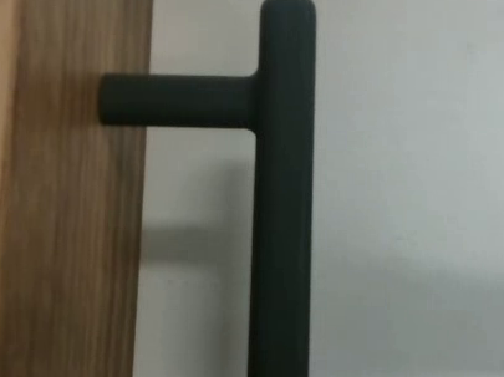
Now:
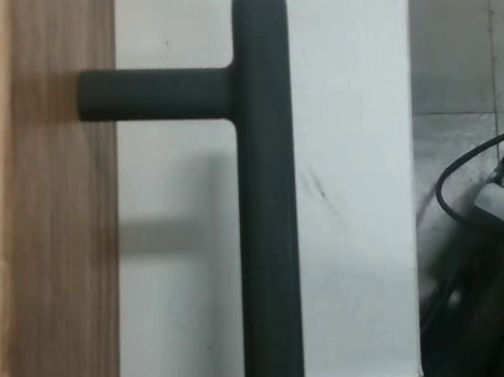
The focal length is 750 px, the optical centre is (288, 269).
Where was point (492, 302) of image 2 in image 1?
out of view
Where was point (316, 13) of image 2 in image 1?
out of view
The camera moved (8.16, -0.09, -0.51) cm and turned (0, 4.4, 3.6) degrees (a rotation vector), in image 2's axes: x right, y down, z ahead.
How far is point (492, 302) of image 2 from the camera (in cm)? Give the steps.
Same point in image 1: out of view, so can't triangulate
Depth by eye ≈ 68.5 cm
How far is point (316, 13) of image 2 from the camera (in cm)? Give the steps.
Same point in image 1: out of view, so can't triangulate
Depth by eye ≈ 28.0 cm
